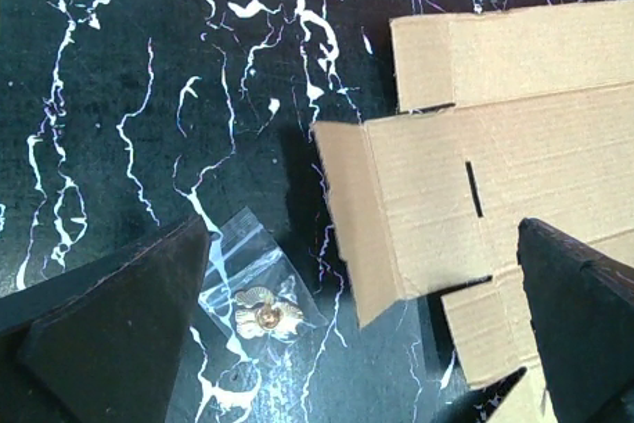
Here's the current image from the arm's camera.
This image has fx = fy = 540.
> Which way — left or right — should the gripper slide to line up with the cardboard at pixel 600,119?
right
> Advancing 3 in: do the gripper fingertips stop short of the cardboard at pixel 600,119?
yep
